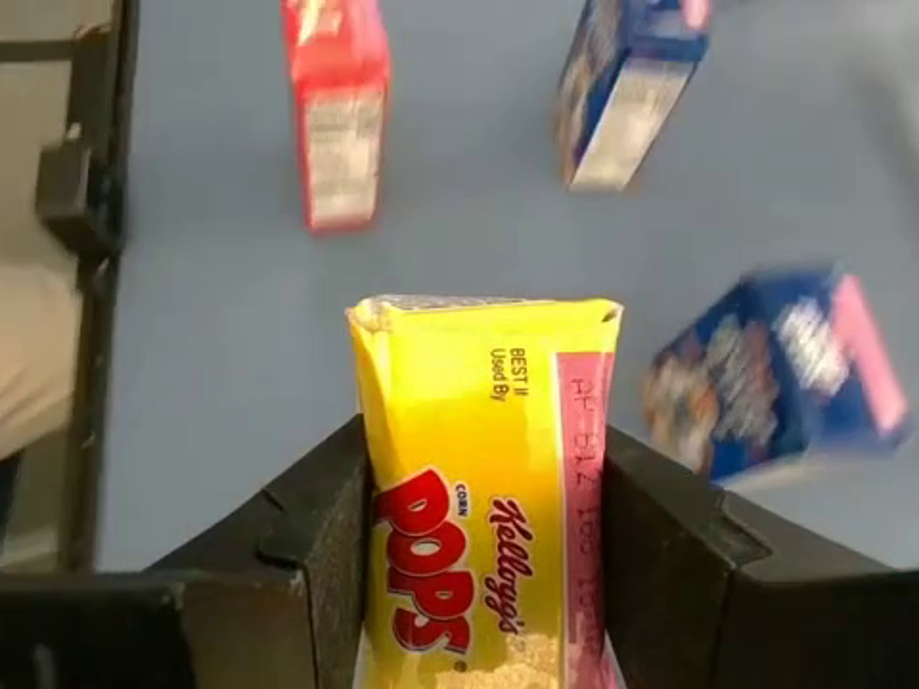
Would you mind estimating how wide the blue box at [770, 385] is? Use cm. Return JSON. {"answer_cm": 7.0}
